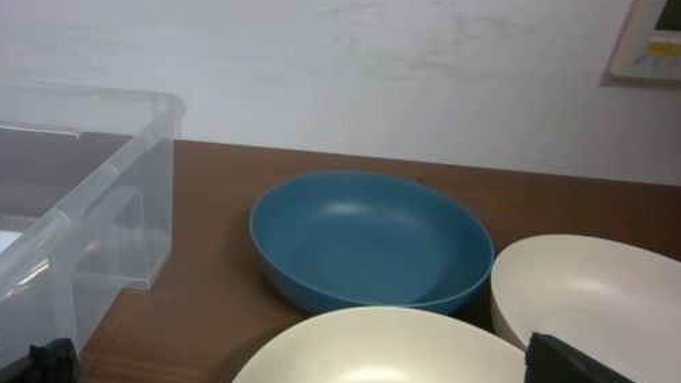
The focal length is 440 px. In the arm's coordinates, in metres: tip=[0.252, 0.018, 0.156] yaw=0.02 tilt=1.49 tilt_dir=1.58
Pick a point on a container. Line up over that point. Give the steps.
Container: pixel (16, 200)
Where the gripper would land: below the picture
Gap right in the picture ≈ -0.248 m
Gap up in the picture ≈ 0.289 m
Picture right, in the arm's axes = (cos(yaw), sin(yaw)) = (cos(0.02), sin(0.02)) = (1.000, 0.020)
Picture up, in the arm's axes = (-sin(yaw), cos(yaw)) = (-0.020, 1.000)
Move = gap right × picture right + gap up × picture up = -0.248 × (1.000, 0.020) + 0.289 × (-0.020, 1.000) = (-0.254, 0.284) m
Goal = tip + move = (0.252, 0.018) + (-0.254, 0.284) = (-0.002, 0.302) m
Length of the move = √((-0.254)² + 0.284²) = 0.381 m
Lined up to begin with (within 0.02 m)? 0.381 ≥ 0.02, so no
